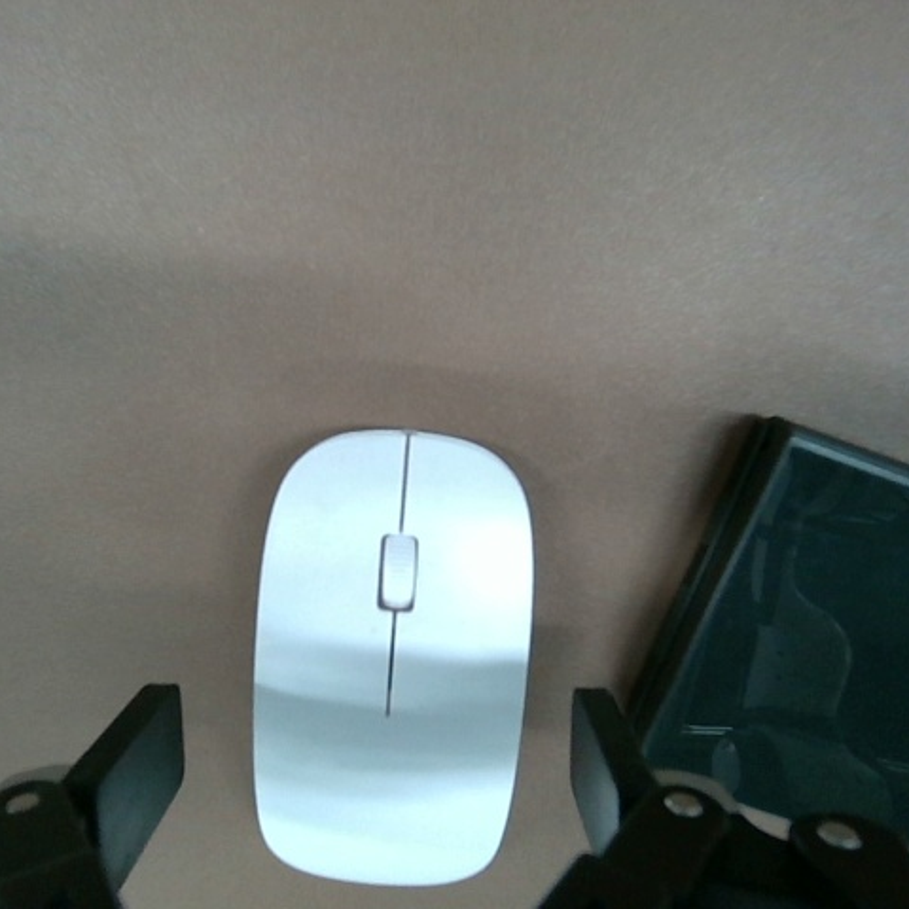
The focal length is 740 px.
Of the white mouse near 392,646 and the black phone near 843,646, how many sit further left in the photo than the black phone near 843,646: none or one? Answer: One.
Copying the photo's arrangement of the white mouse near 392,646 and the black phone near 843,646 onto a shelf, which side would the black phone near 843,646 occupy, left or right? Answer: Right.
